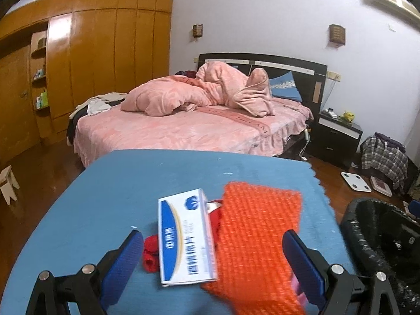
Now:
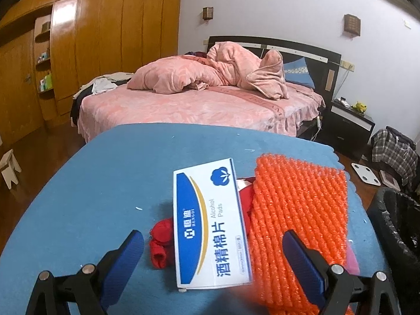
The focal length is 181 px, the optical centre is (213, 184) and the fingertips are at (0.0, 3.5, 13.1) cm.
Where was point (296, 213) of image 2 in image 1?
[255, 229]
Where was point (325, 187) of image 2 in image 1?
[281, 206]
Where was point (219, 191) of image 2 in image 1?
[190, 214]
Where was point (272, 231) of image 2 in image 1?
[235, 243]
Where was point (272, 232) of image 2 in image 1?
[235, 244]
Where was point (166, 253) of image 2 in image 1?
[155, 260]
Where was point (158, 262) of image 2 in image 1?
[149, 266]
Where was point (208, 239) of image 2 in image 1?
[182, 249]
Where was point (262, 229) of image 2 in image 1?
[227, 242]
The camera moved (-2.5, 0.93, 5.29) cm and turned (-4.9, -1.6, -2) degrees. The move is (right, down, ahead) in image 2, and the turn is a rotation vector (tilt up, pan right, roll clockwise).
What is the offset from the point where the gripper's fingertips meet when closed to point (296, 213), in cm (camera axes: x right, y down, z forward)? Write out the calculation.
Same point in image 1: (255, 229)
Lens distortion: too large to triangulate
Estimated depth ≈ 15.3 cm
Right of the camera ≈ 7.8 cm
Down from the camera ≈ 2.7 cm
From the fingertips = (right, down, depth) − fingertips = (7.8, 2.7, 15.3) − (0.0, 3.5, 13.1) = (7.8, -0.8, 2.2) cm
Is that point where the fingertips would close? no
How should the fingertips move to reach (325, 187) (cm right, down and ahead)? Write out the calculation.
Same point in image 1: (281, 206)
Lens distortion: too large to triangulate
Estimated depth ≈ 16.0 cm
Right of the camera ≈ 11.6 cm
Down from the camera ≈ 0.2 cm
From the fingertips = (right, down, depth) − fingertips = (11.6, 0.2, 16.0) − (0.0, 3.5, 13.1) = (11.6, -3.3, 2.9) cm
Is that point where the fingertips would close? no
